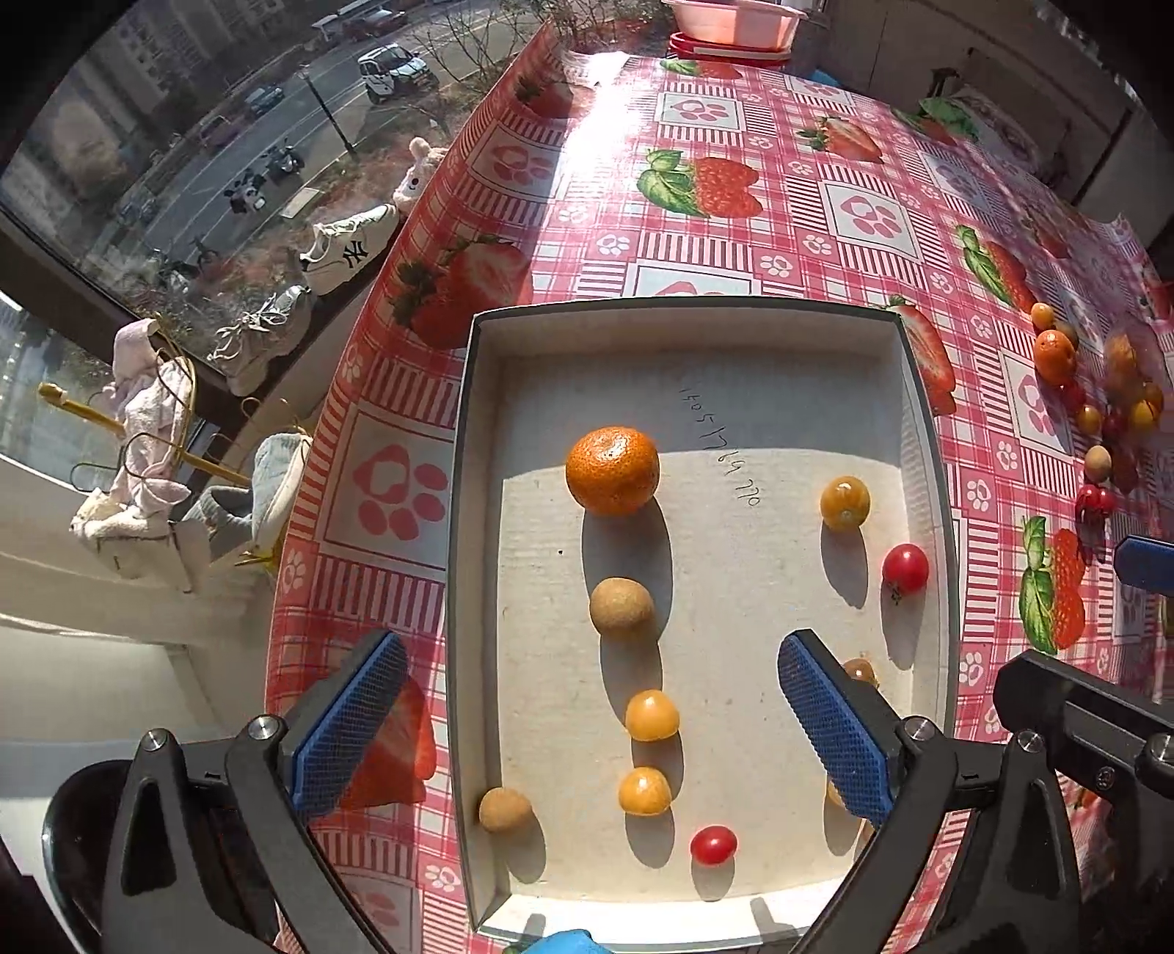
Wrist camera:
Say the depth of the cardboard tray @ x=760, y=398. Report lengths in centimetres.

20.0

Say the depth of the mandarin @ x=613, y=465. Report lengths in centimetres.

16.9

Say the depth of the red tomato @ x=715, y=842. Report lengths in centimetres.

14.6

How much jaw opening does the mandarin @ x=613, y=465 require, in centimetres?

3.6

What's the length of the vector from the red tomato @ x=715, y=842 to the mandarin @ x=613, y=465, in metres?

0.165

